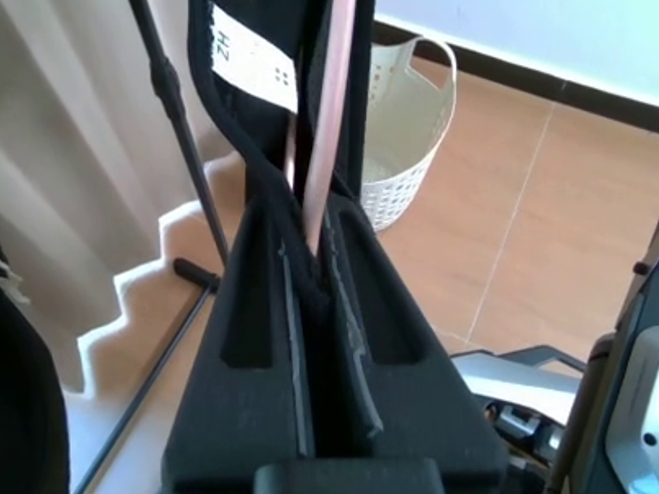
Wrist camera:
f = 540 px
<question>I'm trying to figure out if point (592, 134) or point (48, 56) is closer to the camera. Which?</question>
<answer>Point (48, 56).</answer>
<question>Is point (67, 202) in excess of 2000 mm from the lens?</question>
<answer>No.</answer>
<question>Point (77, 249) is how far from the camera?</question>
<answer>Roughly 1079 mm.</answer>
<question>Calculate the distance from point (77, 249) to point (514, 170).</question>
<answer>Roughly 1166 mm.</answer>
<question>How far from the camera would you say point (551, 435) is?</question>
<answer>Roughly 1069 mm.</answer>
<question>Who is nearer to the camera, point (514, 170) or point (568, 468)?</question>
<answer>Point (568, 468).</answer>
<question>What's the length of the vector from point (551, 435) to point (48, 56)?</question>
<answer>Roughly 1106 mm.</answer>
